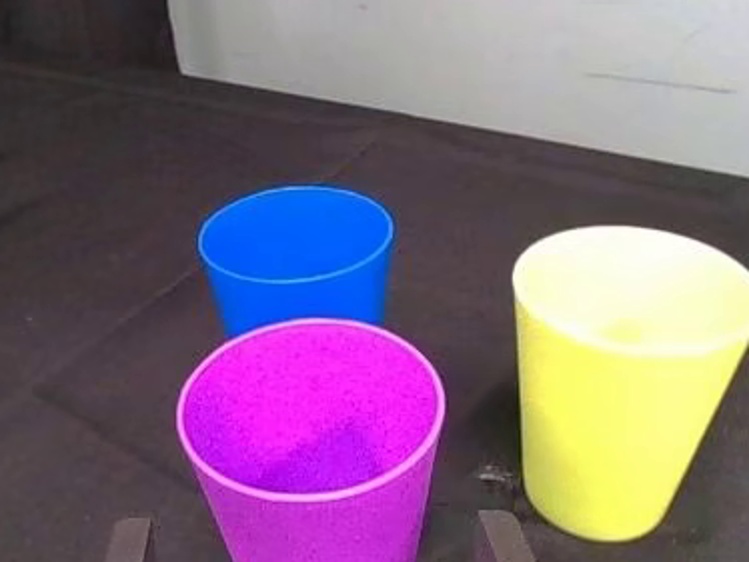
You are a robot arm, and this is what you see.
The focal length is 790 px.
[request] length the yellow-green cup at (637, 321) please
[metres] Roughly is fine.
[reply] around 0.09 metres
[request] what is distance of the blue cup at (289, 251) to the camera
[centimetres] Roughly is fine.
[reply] around 29 centimetres
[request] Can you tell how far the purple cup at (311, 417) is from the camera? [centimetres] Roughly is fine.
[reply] around 23 centimetres
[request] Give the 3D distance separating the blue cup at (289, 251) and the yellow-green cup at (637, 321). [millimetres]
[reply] around 121 millimetres
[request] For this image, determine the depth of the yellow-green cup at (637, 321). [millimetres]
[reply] around 247 millimetres
